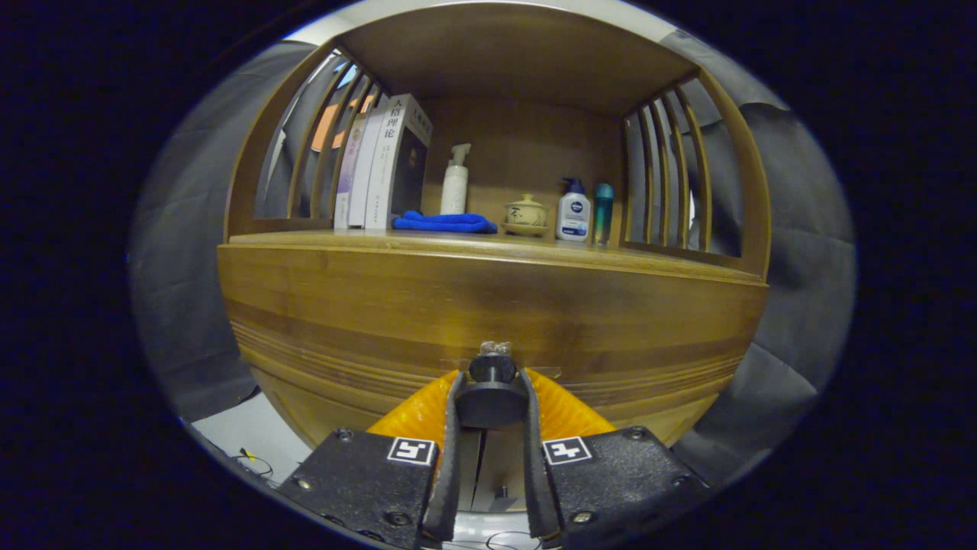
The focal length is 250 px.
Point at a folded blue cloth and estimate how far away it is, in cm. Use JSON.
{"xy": [446, 222], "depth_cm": 32.8}
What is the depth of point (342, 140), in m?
0.268
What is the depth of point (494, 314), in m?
0.128
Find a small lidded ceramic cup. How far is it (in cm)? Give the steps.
Location: (526, 214)
Edge pixels: (506, 213), (547, 216)
Span in pixels = √((547 - 506)² + (216 - 213)²) = 41 px
True span ≈ 7.0 cm
Depth = focal length · true span / span in pixels = 250 · 7.0 / 41 = 42.7 cm
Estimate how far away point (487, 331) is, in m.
0.130
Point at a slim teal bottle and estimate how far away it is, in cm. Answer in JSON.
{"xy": [604, 206], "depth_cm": 43.9}
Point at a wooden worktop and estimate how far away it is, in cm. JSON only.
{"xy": [320, 240], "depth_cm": 12.4}
